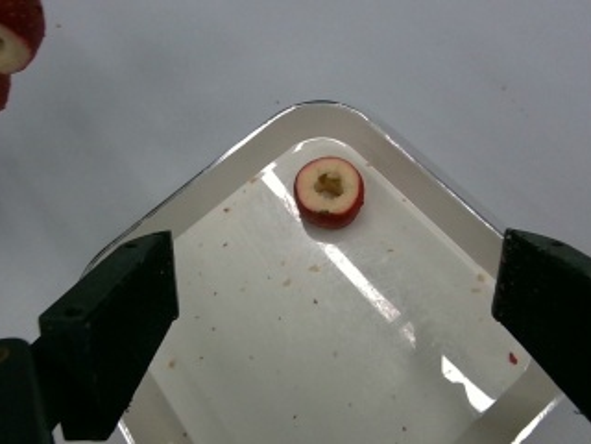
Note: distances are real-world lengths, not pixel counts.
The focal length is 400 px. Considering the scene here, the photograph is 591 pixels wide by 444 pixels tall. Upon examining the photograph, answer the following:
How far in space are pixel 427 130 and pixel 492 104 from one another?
3.3 cm

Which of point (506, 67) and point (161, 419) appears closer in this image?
point (161, 419)

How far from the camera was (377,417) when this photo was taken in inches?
5.75

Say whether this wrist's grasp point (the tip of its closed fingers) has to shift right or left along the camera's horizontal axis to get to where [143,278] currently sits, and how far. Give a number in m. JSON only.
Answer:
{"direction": "left", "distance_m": 0.040}

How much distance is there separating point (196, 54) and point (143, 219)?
0.109m

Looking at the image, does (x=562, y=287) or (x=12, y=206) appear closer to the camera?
(x=562, y=287)

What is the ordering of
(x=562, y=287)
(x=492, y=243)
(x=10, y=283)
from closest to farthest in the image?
(x=562, y=287), (x=492, y=243), (x=10, y=283)

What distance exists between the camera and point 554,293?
78mm

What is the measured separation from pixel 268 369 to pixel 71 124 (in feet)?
0.560

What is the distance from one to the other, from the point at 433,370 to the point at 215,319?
0.088 meters

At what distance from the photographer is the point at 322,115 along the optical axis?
182 millimetres

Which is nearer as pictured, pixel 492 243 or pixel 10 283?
pixel 492 243

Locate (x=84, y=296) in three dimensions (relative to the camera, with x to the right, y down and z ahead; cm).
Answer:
(-3.6, 1.3, 6.8)

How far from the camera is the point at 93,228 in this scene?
19.4cm

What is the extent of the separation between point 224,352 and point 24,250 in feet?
0.379

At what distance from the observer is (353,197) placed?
0.523 ft

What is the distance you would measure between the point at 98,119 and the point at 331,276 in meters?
0.155

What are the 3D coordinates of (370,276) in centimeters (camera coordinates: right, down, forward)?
(3.1, 2.2, 16.5)

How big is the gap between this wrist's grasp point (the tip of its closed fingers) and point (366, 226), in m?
0.064

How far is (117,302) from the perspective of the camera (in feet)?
0.230

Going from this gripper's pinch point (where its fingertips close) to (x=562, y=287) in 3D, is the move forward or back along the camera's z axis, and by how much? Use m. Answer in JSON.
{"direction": "back", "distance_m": 0.036}

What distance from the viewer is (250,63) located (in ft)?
0.718

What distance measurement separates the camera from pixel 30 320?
182mm

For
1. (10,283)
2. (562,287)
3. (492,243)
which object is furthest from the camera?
(10,283)

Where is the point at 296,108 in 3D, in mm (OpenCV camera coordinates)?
(0, -51, 180)

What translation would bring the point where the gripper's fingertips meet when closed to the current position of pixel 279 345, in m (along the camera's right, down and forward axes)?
(-0.016, 0.043, 0.048)

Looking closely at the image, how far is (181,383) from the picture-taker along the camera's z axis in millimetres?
160
